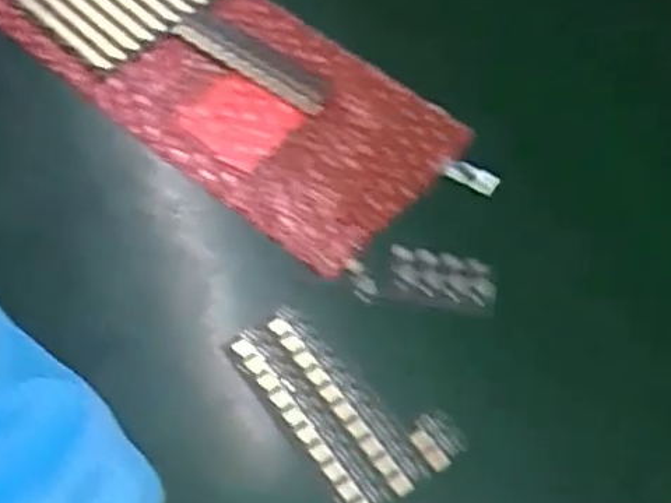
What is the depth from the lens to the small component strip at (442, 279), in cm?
37.1
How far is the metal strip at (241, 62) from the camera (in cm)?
43.3
